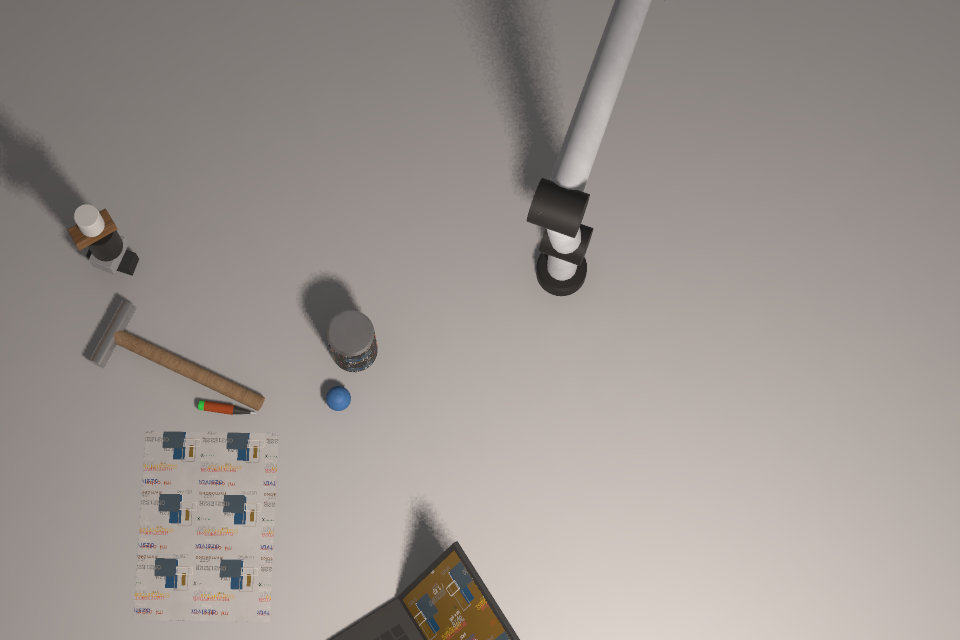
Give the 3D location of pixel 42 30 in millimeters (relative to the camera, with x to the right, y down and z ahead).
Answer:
(-736, -487, 3167)

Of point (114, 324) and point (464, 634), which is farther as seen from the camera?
point (114, 324)

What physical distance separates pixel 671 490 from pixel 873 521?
31.9 centimetres

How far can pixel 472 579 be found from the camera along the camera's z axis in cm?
273.8

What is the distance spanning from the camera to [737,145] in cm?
311.6

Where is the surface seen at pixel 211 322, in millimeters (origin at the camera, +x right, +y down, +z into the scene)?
(-432, 4, 3030)

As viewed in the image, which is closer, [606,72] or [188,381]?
[606,72]

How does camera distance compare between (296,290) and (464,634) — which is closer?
(464,634)

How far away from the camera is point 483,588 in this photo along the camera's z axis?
8.949ft

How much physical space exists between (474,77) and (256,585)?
0.913m

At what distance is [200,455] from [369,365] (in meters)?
0.302

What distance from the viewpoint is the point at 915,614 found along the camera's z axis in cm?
290.9

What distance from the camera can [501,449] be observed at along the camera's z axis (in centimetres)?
297.6

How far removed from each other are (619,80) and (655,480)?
71.3 centimetres

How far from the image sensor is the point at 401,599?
9.496ft

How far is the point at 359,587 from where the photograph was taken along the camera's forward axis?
291.7cm

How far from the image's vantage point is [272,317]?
9.951 feet
